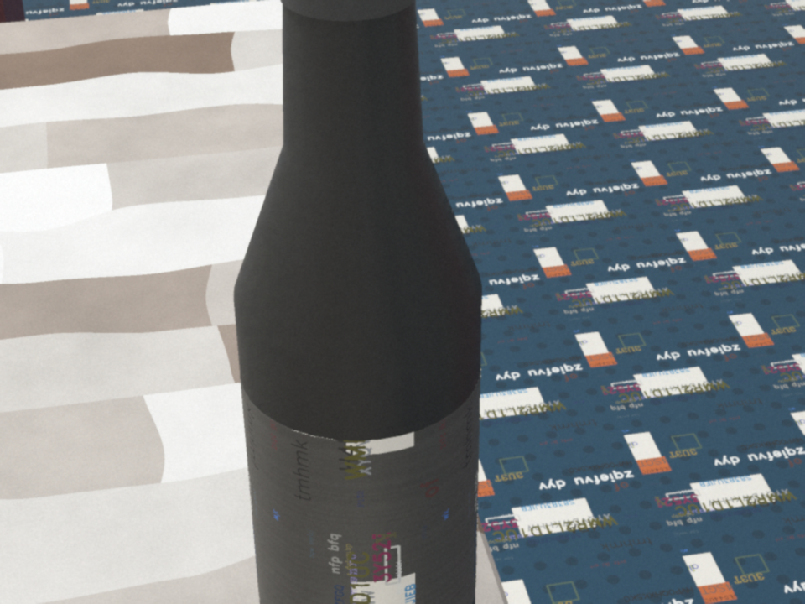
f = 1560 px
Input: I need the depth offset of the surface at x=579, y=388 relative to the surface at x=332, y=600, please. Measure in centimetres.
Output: 164.6
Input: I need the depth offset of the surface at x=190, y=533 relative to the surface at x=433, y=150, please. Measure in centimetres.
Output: -206.9
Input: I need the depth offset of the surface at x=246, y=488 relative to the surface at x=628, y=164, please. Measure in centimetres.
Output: -200.7
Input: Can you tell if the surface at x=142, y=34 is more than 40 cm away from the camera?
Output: yes
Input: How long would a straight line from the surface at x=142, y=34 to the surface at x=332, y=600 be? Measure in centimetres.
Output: 49.5
